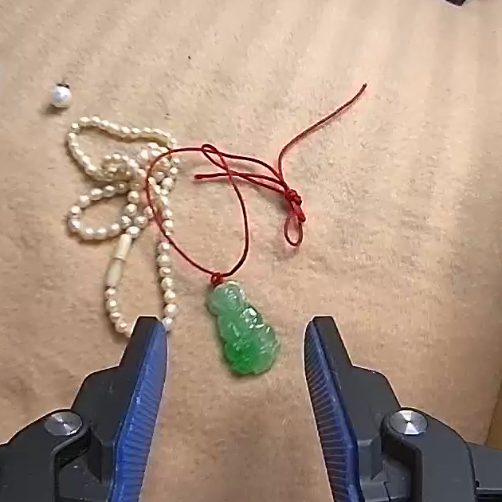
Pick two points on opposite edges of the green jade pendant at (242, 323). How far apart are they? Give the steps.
True size ≈ 3.1 cm
Edges: (228, 281), (260, 373)
Size in pixels = √((260 - 228)² + (373 - 281)²) = 97 px
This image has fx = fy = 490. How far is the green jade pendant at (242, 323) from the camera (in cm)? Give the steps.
Depth = focal length · true size / size in pixels = 490 · 3.1 / 97 = 15.7 cm
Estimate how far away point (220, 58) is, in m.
0.200
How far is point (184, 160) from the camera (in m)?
0.178
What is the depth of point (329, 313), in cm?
15.3
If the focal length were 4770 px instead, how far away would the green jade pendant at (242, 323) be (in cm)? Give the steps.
Depth = focal length · true size / size in pixels = 4770 · 3.1 / 97 = 152.4 cm
